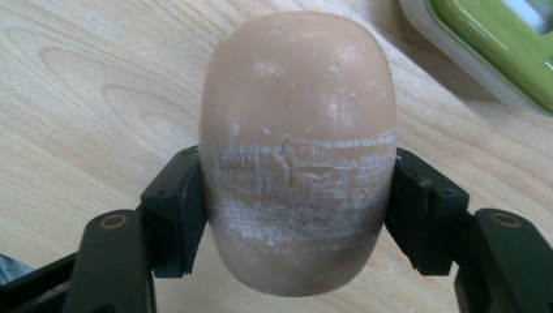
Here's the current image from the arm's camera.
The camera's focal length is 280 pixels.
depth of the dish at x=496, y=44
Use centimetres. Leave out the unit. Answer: 9.2
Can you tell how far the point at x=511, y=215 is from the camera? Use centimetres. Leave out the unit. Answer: 6.6
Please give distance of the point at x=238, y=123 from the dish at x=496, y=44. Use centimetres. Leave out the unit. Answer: 8.9
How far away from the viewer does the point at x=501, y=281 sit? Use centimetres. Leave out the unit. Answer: 5.2
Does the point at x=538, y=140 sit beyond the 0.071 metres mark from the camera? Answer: Yes.
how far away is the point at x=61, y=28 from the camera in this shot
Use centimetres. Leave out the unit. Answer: 12.4
